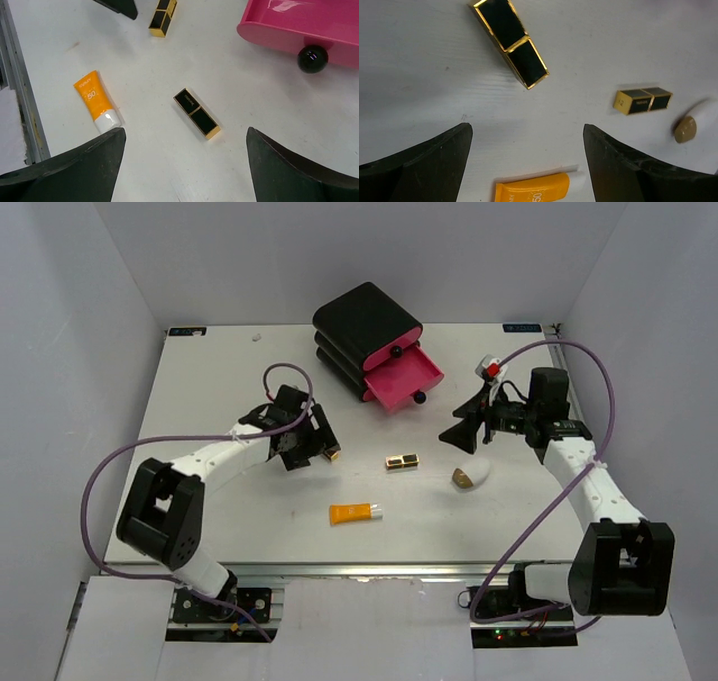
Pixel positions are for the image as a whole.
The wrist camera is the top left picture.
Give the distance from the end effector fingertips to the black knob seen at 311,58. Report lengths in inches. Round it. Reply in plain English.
Around 7 in, I'd say.
